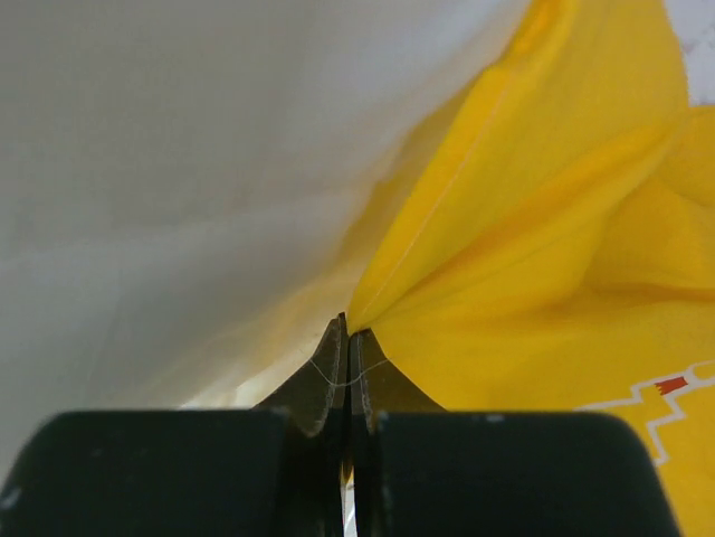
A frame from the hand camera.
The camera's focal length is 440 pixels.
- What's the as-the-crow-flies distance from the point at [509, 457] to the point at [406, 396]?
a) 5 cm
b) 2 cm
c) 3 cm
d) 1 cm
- a
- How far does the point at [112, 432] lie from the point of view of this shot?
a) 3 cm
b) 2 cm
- a
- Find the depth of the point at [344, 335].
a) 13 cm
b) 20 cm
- a
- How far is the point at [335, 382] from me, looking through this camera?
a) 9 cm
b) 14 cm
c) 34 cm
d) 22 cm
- a
